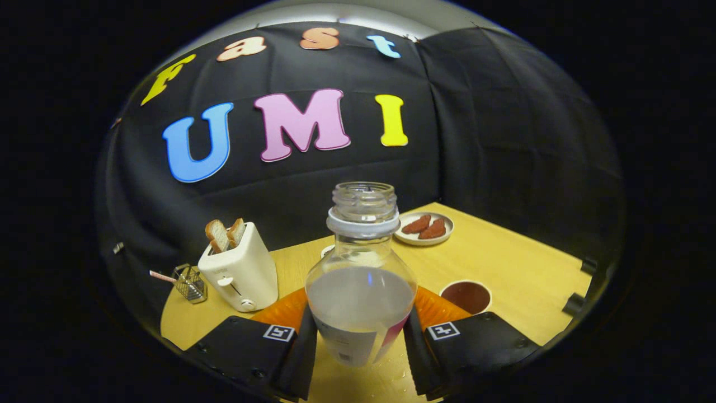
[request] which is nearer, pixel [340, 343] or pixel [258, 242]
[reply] pixel [340, 343]
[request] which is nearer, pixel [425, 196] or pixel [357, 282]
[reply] pixel [357, 282]
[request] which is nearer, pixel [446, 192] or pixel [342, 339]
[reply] pixel [342, 339]
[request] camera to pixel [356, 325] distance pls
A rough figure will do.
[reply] about 73 millimetres
